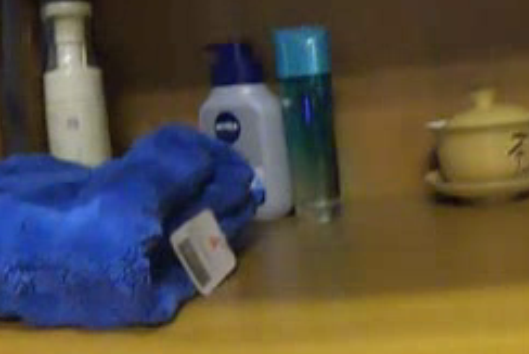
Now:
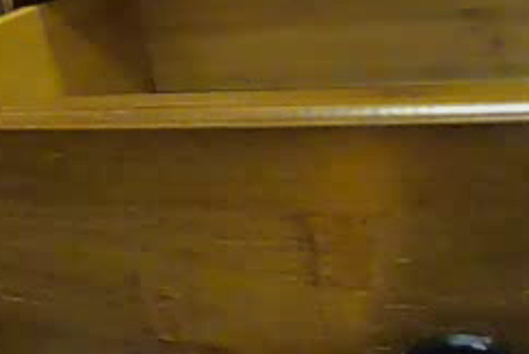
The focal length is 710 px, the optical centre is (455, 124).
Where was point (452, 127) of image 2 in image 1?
moved
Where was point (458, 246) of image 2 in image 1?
moved
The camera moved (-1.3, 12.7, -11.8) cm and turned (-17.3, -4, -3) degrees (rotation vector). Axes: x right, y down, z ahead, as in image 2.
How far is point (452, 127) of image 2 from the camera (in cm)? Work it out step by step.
Match in image 1: it moved, so can't triangulate
Depth by eye ~ 13.1 cm
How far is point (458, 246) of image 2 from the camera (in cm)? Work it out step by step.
Match in image 1: it moved, so can't triangulate
Depth by eye ~ 14.2 cm
